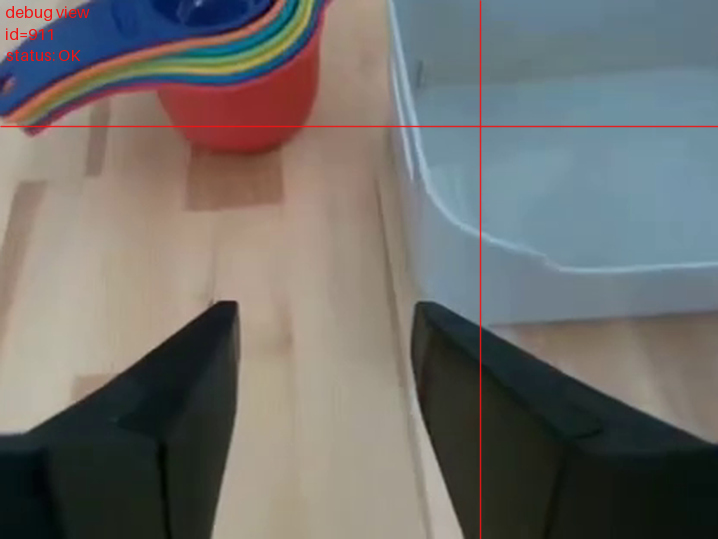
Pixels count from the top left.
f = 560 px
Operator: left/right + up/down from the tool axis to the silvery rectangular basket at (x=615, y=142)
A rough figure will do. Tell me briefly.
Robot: Jog 15 centimeters right and 0 centimeters up.
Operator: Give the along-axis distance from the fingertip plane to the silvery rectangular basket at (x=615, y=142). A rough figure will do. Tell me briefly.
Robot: Roughly 16 centimeters.
